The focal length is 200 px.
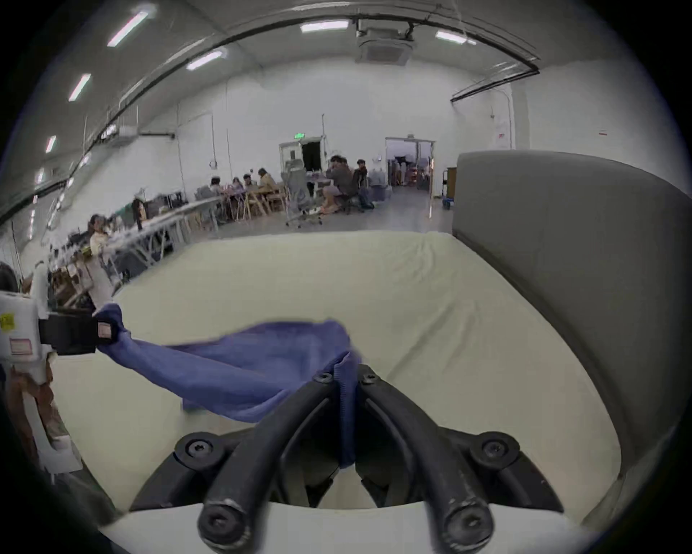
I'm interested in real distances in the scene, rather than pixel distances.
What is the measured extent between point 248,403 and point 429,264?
2.482 feet

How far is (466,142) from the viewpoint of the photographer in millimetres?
5342

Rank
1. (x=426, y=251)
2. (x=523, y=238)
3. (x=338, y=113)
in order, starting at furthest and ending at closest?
(x=338, y=113) → (x=426, y=251) → (x=523, y=238)

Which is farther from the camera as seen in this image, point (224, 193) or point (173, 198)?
point (173, 198)

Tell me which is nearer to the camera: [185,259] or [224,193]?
[185,259]

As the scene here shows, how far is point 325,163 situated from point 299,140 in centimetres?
119.1

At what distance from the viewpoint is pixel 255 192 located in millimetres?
4207

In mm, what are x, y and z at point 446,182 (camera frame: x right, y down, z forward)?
(2797, -2640, 4900)

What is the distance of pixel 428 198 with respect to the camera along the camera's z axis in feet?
21.071

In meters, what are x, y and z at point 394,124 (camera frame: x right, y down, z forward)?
(1.576, -4.915, 5.297)

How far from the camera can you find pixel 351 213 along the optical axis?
4197 mm

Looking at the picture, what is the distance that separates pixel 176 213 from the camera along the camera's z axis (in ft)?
5.137

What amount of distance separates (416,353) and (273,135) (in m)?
7.389

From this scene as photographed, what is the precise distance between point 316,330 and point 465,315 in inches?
15.78

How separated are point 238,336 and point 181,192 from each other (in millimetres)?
9169

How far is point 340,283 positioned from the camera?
2.255 feet

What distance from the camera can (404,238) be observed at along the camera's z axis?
1083 millimetres

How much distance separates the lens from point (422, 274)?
0.718m

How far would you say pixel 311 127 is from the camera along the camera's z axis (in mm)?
5361

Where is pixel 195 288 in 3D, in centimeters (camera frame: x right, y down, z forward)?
(-62.0, 4.8, 69.9)

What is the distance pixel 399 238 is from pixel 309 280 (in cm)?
60.2

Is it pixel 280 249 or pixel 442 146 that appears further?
pixel 442 146

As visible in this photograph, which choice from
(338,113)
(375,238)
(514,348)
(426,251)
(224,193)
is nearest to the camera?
(514,348)
